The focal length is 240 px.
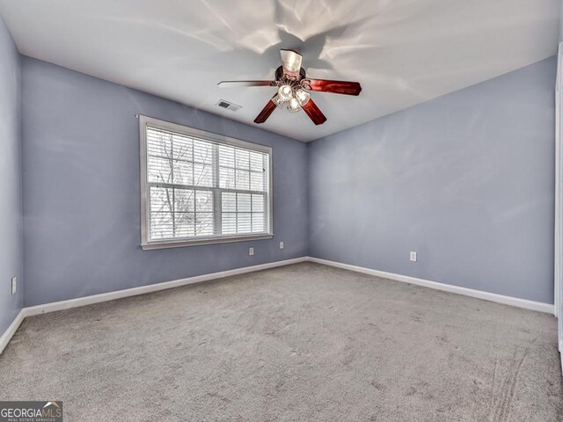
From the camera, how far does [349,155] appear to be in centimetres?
404

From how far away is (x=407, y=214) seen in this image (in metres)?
3.29

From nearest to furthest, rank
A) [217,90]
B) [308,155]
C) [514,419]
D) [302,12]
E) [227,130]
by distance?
[514,419] → [302,12] → [217,90] → [227,130] → [308,155]

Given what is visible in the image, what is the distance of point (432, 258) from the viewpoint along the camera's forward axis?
3.04 meters

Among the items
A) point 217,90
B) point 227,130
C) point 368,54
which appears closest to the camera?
point 368,54

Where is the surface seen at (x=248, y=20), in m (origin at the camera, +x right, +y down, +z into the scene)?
(-0.25, -1.46, 1.81)

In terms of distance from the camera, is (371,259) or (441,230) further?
(371,259)

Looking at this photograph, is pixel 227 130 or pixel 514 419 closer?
pixel 514 419

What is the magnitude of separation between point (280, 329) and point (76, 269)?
2222 mm

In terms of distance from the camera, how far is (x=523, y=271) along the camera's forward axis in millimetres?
2395

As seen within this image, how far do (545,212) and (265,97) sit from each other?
3.19 meters

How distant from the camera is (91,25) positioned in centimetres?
187

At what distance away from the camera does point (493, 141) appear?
258cm

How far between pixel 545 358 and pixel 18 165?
4377 mm

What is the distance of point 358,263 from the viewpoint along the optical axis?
12.8 ft

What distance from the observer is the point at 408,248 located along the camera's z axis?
10.7 feet

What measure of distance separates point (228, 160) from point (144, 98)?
1304 mm

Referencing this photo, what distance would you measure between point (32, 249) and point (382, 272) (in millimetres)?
4159

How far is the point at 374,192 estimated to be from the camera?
3697 mm

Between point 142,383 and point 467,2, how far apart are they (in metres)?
3.25

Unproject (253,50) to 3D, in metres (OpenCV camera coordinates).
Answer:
(-0.25, -1.45, 2.12)

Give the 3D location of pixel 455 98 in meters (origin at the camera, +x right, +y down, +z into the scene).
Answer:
(2.10, -1.36, 2.84)

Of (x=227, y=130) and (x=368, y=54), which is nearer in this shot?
(x=368, y=54)
